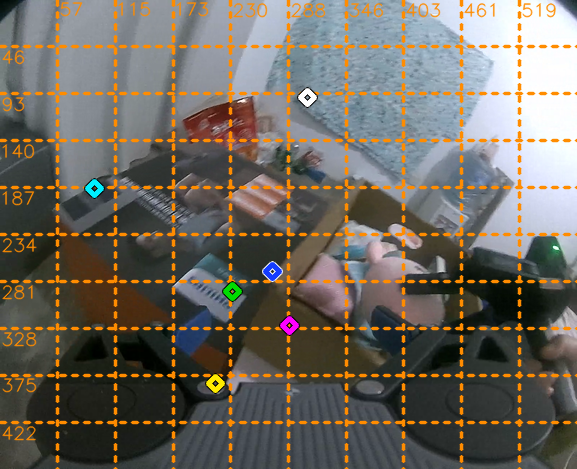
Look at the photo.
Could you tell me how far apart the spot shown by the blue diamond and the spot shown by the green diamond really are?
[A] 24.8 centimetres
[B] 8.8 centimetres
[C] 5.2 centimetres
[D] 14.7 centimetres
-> B
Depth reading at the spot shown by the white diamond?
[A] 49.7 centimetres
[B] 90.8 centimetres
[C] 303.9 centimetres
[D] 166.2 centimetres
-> D
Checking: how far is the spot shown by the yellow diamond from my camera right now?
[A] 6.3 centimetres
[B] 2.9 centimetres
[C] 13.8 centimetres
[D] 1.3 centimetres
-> A
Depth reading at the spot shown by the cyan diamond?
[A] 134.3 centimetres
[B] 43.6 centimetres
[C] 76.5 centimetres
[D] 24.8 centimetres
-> B
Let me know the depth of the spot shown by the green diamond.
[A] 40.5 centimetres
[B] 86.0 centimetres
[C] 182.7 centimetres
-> A
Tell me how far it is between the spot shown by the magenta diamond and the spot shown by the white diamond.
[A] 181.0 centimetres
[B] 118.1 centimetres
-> A
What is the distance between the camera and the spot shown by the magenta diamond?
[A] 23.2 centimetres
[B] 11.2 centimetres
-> A
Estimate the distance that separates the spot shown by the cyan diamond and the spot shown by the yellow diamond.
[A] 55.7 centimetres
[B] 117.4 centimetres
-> A
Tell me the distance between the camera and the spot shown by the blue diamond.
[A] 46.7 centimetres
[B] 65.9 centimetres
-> A
